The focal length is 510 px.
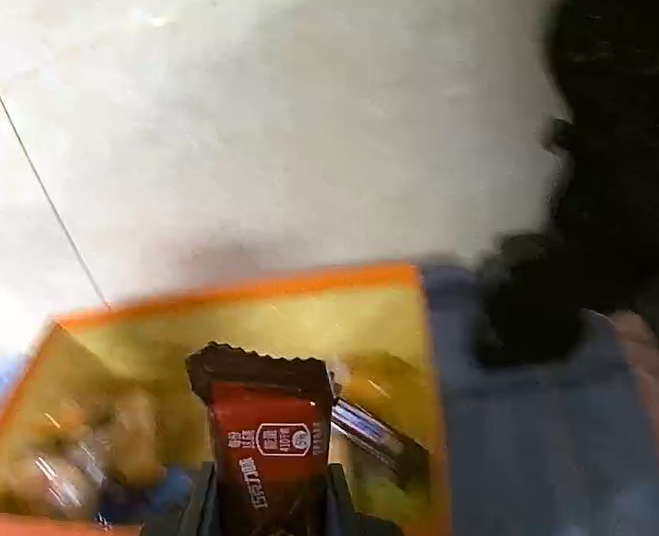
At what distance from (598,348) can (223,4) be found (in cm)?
40.8

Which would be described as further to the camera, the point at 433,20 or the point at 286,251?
the point at 286,251

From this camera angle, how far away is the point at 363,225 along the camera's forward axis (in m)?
0.46

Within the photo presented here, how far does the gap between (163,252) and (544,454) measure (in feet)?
1.24

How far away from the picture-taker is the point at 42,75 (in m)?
0.35

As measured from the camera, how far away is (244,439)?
0.318 feet

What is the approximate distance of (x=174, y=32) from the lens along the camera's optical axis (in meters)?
0.34

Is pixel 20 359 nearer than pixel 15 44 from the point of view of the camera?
No

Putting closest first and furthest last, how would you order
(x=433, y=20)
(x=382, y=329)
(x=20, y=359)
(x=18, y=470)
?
(x=18, y=470) → (x=433, y=20) → (x=382, y=329) → (x=20, y=359)

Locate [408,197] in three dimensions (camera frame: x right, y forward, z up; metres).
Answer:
(0.069, 0.438, 0.062)

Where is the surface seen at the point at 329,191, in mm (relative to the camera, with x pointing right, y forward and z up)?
(1, 434, 66)

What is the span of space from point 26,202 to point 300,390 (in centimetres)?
44.1

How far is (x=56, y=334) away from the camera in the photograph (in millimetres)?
406

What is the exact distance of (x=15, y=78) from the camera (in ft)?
1.14

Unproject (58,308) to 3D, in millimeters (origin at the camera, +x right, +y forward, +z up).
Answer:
(-300, 502, -38)

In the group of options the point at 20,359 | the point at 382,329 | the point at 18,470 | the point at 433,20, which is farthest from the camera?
the point at 20,359

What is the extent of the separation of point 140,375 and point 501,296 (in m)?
0.33

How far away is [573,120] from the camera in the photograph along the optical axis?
1.013 feet

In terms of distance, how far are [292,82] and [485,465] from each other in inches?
12.54

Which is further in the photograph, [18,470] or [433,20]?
[433,20]

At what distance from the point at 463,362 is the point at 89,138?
372 mm

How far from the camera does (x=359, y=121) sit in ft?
1.30

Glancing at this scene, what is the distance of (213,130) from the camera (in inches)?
15.62
